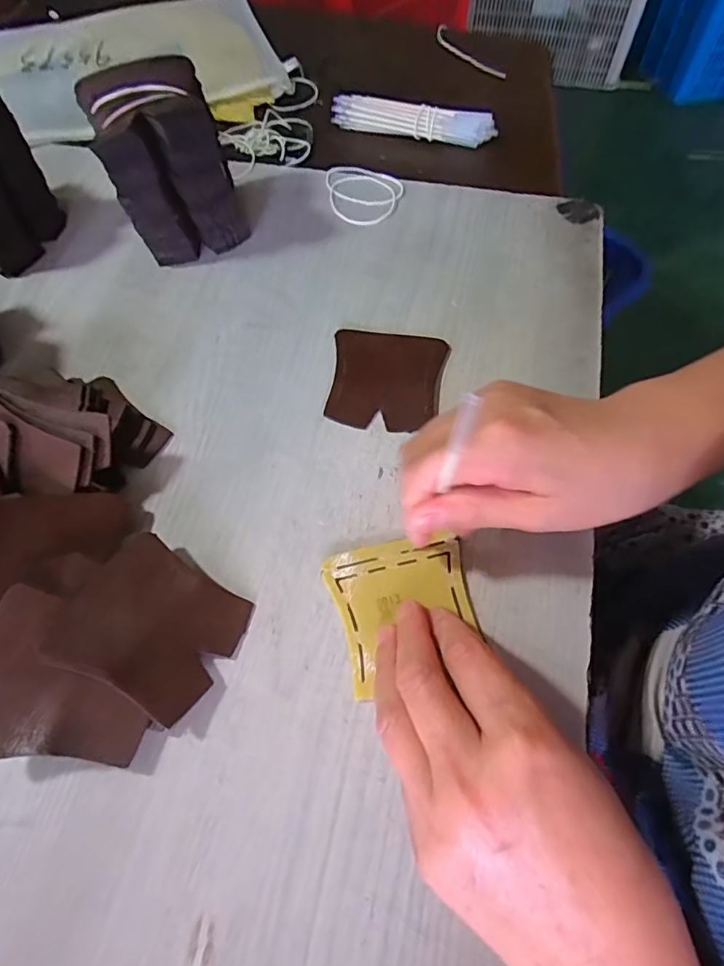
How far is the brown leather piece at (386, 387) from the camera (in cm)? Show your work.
Edges: (334, 374), (440, 390)
Physical size ≈ 7.1 cm
Apparent size = √((440 − 334)² + (390 − 374)²) = 107 px
Focal length ≈ 520 px
Depth = focal length × physical size ÷ apparent size = 520 × 7.1 ÷ 107 = 34.5 cm
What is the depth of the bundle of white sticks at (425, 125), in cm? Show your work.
Edges: (331, 110), (498, 133)
Physical size ≈ 15.0 cm
Apparent size = √((498 − 331)² + (133 − 110)²) = 169 px
Depth = focal length × physical size ÷ apparent size = 520 × 15.0 ÷ 169 = 46.2 cm
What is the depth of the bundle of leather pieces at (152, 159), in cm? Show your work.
Edges: (127, 62), (195, 261)
Physical size ≈ 15.2 cm
Apparent size = √((195 − 127)² + (261 − 62)²) = 210 px
Depth = focal length × physical size ÷ apparent size = 520 × 15.2 ÷ 210 = 37.6 cm
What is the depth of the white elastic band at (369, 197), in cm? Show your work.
Edges: (325, 186), (404, 186)
Physical size ≈ 6.6 cm
Apparent size = 404 − 325 = 79 px
Depth = focal length × physical size ÷ apparent size = 520 × 6.6 ÷ 79 = 43.4 cm
